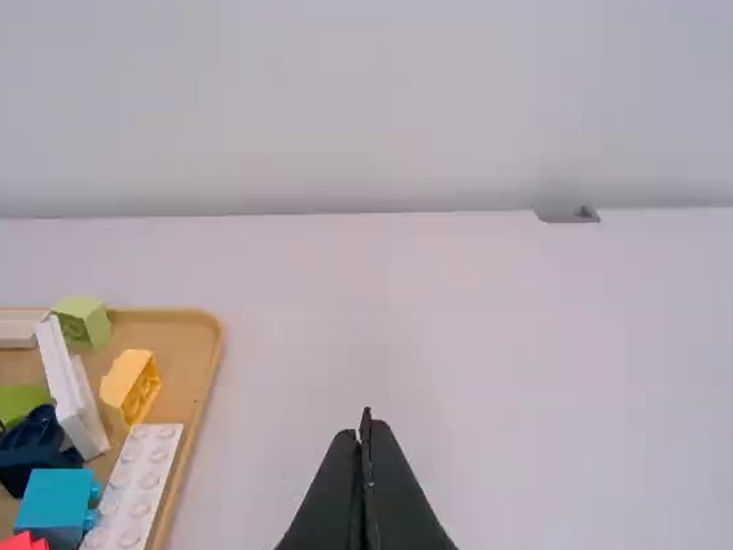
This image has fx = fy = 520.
depth of the tan tray at 206,380 relative to the long white brick at 136,500, how much more
A rough figure will do.

That's about 75 mm.

Say the depth of the point at 599,59. A rough figure will do.

The camera is 515 mm from the point at 599,59.

which is nearer, the point at 697,124 or the point at 505,294

The point at 505,294 is nearer the lens.

From this vantage point, how far off is the point at 203,387? A rough figure will do.

The camera is 343 mm from the point at 203,387.

Tell me which of the point at 202,371 and the point at 310,128 is more distant from the lens.

The point at 310,128, I'd say.

What depth does the camera see the point at 271,405 at? A rough figure will do.

Estimated at 342 mm.

